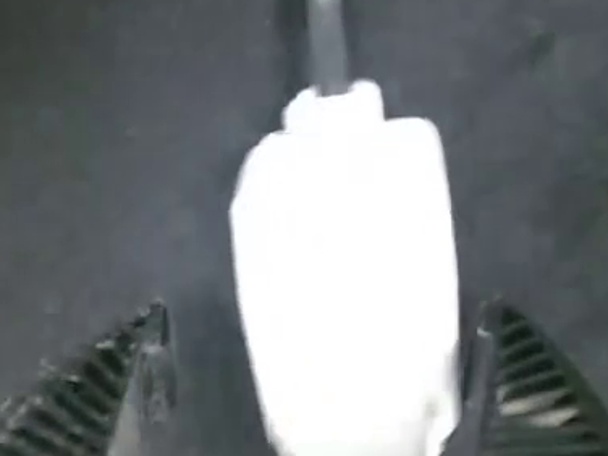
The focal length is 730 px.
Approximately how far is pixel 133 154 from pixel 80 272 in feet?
0.090

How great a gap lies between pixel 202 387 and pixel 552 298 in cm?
6.6

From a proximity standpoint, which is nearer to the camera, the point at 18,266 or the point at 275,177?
the point at 275,177

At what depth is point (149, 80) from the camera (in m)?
0.111

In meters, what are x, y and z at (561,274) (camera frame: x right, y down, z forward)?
(0.042, 0.007, 0.124)

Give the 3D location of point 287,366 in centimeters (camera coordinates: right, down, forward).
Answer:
(-0.3, 2.1, 11.1)

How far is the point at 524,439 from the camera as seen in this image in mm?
99

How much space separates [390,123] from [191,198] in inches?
1.37

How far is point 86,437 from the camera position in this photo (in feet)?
0.310

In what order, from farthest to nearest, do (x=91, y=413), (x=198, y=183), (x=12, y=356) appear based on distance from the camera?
(x=12, y=356)
(x=198, y=183)
(x=91, y=413)

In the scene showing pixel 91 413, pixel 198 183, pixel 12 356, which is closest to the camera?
pixel 91 413

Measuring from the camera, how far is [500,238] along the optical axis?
0.121m

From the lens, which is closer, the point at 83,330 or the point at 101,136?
the point at 101,136

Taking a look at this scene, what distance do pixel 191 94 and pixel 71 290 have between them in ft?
0.152

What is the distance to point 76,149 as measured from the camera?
118mm

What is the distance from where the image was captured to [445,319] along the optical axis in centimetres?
11.2

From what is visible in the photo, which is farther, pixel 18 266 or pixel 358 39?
pixel 18 266

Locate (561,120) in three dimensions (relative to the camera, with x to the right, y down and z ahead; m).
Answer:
(0.037, -0.016, 0.110)

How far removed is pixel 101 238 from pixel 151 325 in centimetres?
1.8

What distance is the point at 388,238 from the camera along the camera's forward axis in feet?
0.354

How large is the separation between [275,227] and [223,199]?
0.016 meters

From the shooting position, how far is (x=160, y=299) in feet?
0.436

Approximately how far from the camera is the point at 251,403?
14.5cm
